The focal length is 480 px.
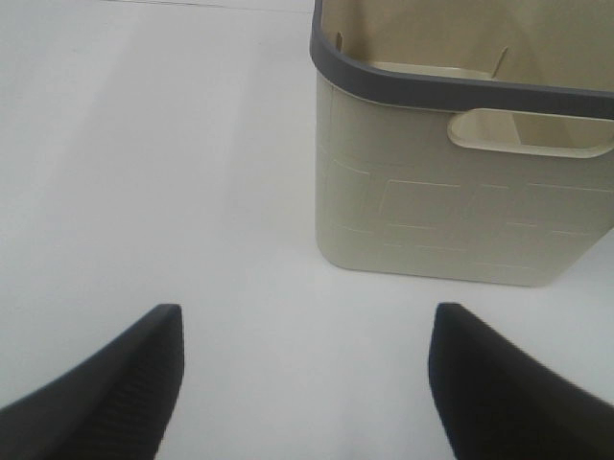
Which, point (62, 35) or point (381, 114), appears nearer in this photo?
point (381, 114)

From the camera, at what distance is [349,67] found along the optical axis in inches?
9.64

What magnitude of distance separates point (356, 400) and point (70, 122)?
0.399m

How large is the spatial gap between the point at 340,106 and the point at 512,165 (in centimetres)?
10.8

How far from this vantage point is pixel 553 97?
24.2 centimetres

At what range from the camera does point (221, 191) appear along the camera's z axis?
46.5 centimetres

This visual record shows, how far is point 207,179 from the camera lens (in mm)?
473

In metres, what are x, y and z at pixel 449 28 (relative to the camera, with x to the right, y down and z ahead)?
(0.171, -0.223, 0.581)

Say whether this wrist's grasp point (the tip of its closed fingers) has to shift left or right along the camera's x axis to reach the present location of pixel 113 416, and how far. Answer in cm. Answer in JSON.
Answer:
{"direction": "left", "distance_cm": 3.2}

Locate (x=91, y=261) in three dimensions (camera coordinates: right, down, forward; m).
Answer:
(-0.182, 0.040, 0.407)

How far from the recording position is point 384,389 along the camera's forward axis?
0.356 metres

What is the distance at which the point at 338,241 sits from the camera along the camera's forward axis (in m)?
0.383

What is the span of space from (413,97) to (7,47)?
0.548m

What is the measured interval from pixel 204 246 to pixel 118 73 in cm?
27.2

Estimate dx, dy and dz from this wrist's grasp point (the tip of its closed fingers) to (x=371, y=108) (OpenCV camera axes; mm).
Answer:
(35, -88, 140)

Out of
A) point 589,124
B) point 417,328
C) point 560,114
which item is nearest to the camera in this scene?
point 560,114

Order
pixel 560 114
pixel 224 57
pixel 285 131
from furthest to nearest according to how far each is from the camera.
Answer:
1. pixel 224 57
2. pixel 285 131
3. pixel 560 114

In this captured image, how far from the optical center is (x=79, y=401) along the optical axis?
0.075 meters

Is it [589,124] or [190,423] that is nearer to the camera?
[589,124]

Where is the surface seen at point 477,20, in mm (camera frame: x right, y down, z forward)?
(201, -228, 572)

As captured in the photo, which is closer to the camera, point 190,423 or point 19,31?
point 190,423

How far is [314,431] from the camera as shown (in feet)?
1.099

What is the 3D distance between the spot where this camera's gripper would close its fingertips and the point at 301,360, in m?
0.258

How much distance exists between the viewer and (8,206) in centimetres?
43.6

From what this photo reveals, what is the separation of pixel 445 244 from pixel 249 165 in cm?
21.8

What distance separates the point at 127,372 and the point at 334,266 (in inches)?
13.35

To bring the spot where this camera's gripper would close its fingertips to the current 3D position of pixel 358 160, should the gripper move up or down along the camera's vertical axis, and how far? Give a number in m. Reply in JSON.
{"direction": "up", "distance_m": 0.064}
